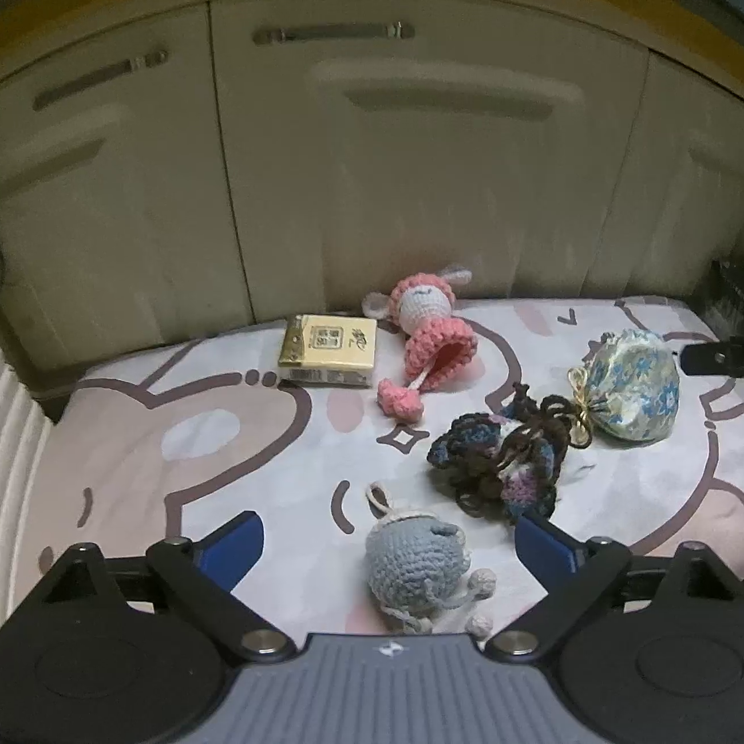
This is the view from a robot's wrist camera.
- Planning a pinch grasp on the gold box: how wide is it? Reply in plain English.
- The gold box is approximately 0.068 m in width.
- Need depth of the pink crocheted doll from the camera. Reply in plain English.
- The camera depth at the pink crocheted doll is 0.292 m.
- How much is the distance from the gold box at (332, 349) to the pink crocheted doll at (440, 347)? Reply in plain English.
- From the gold box at (332, 349) to the pink crocheted doll at (440, 347) it is 0.078 m.
